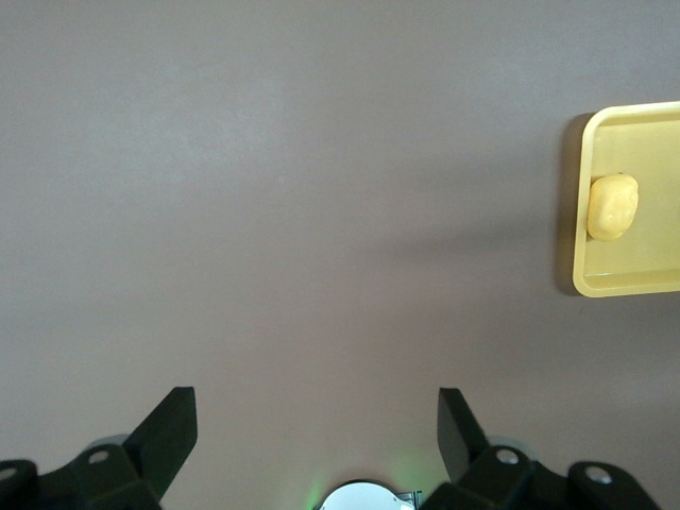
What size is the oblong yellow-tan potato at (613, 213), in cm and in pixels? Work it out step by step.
True size ≈ 8.8 cm
Edges: (613, 175), (613, 240)
Size in pixels = 240 - 175 = 65 px
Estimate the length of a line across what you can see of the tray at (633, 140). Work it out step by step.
True size ≈ 26.3 cm
Edges: (626, 106), (626, 293)
Size in pixels = 293 - 106 = 187 px
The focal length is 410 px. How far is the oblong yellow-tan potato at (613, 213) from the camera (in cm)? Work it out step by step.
Distance = focal length · true size / size in pixels = 410 · 8.8 / 65 = 55.5 cm
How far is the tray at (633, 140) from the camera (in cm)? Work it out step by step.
Distance = focal length · true size / size in pixels = 410 · 26.3 / 187 = 57.7 cm
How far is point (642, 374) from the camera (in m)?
0.648
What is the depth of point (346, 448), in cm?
69.2
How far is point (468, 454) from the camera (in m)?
0.114
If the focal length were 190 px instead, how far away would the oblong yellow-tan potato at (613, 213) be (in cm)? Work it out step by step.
Distance = focal length · true size / size in pixels = 190 · 8.8 / 65 = 25.7 cm
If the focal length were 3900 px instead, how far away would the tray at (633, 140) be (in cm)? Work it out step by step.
Distance = focal length · true size / size in pixels = 3900 · 26.3 / 187 = 548.5 cm
